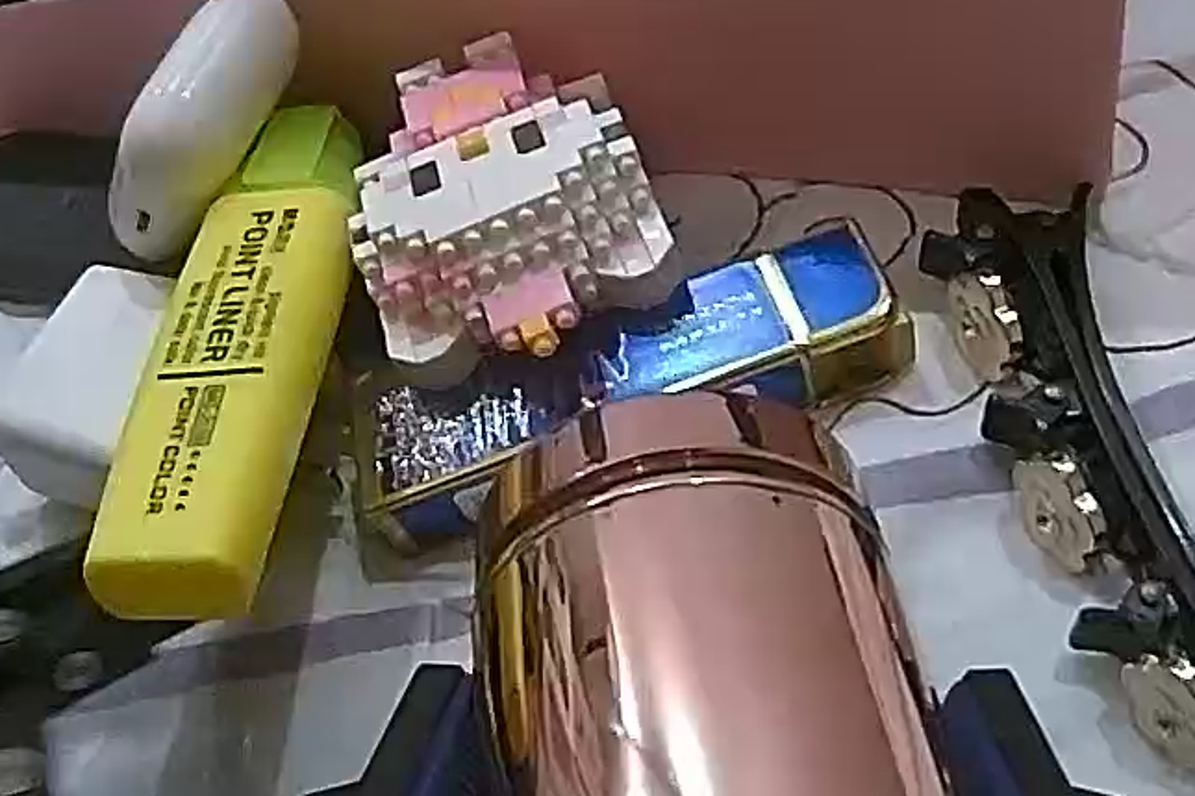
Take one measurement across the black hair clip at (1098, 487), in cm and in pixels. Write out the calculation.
True size ≈ 1.9 cm
Endpoints: (1020, 521), (1157, 463)
Size in the image = √((1157 − 1020)² + (521 − 463)²) = 149 px
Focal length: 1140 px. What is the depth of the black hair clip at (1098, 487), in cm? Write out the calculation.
Depth = focal length × true size / size in the image = 1140 × 1.9 / 149 = 14.5 cm
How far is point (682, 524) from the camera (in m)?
0.107
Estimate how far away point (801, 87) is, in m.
0.172
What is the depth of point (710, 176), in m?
0.193
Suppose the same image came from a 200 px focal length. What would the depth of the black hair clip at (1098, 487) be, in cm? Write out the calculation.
Depth = focal length × true size / size in the image = 200 × 1.9 / 149 = 2.6 cm
